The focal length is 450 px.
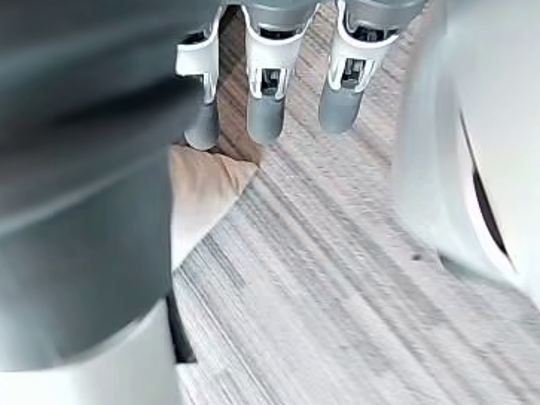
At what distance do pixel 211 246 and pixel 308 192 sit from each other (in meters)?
0.187

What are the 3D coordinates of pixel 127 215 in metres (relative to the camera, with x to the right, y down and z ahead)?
(-0.020, 0.002, 0.063)

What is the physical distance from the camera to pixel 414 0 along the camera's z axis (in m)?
0.114

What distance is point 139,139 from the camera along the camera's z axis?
0.060 metres

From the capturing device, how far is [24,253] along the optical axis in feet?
0.181

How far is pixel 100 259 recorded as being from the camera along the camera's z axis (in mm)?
61

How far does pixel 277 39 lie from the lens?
0.146 metres

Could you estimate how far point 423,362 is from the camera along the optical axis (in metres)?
0.580

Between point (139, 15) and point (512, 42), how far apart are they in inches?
2.92

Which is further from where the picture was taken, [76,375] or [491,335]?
[491,335]

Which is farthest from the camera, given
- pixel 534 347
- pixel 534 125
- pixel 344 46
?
pixel 534 347

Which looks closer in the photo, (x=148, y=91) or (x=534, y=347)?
(x=148, y=91)

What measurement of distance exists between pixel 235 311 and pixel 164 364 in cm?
64.8

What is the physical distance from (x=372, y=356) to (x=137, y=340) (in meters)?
0.589

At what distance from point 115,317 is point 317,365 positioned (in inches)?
24.57

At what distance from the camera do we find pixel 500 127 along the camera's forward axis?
9.8 cm

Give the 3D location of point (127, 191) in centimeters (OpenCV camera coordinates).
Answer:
(-2.0, -0.2, 6.3)

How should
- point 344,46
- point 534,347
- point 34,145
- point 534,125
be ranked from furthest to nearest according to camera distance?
point 534,347
point 344,46
point 534,125
point 34,145

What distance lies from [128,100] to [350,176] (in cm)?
56.9

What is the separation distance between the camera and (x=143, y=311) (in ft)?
0.229

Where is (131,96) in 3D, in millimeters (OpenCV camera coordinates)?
(-19, -14, 59)

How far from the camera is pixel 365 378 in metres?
0.616

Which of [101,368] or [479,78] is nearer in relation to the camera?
[101,368]
